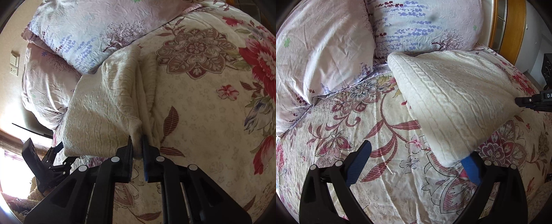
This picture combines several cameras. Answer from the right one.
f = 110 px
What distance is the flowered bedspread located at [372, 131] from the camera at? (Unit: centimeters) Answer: 15.2 centimeters
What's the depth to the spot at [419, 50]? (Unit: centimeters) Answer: 25.5 centimeters
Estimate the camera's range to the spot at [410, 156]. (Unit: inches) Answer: 5.0 inches
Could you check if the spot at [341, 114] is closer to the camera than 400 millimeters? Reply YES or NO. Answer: YES
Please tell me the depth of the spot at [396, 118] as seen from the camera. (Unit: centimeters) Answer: 16.3 centimeters
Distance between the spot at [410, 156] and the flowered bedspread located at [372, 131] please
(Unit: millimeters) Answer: 69 millimeters
